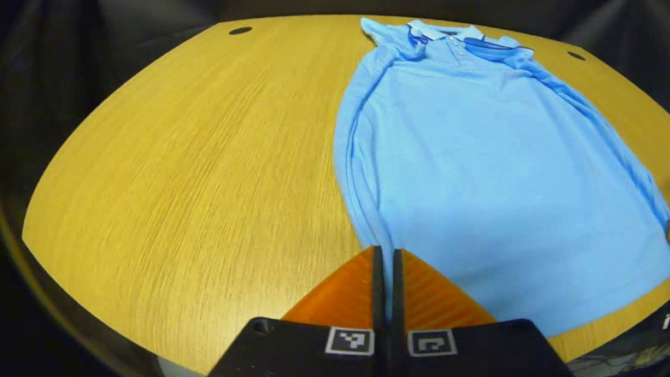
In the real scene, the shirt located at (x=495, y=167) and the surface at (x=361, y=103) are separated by 143 millimetres, point to point.
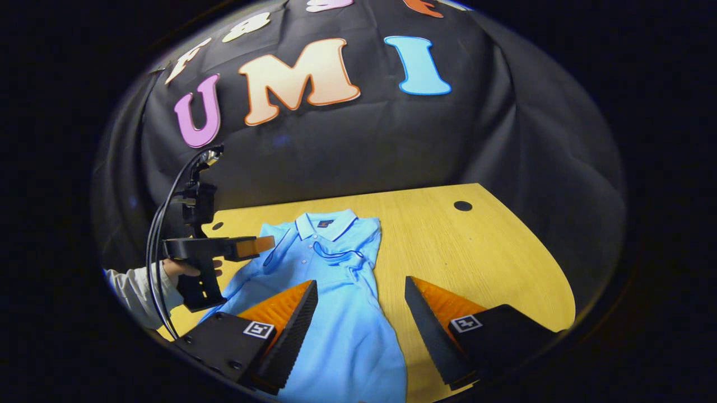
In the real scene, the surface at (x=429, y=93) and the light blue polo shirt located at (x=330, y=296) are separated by 609 millimetres, point to point.
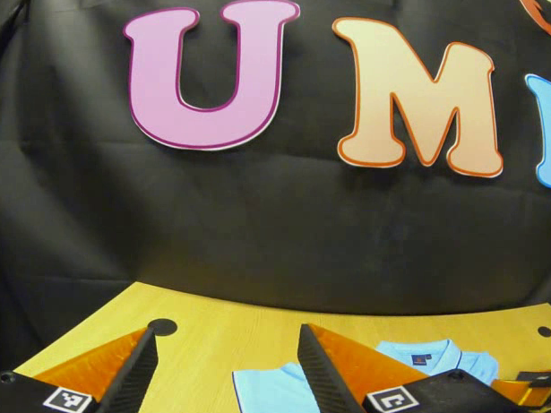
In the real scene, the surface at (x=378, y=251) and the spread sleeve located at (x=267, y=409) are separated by 327 millimetres, point to point.
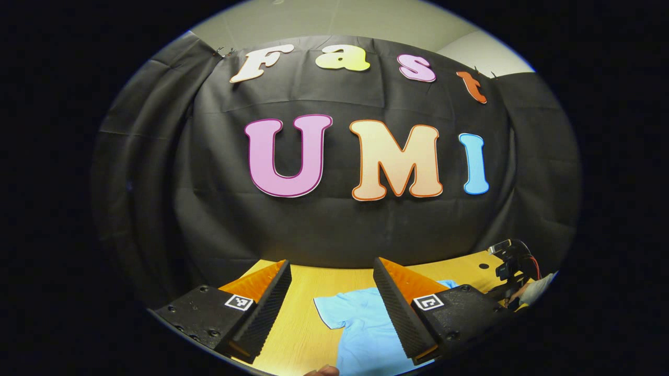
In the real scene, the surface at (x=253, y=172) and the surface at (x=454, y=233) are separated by 797 millimetres, point to point.
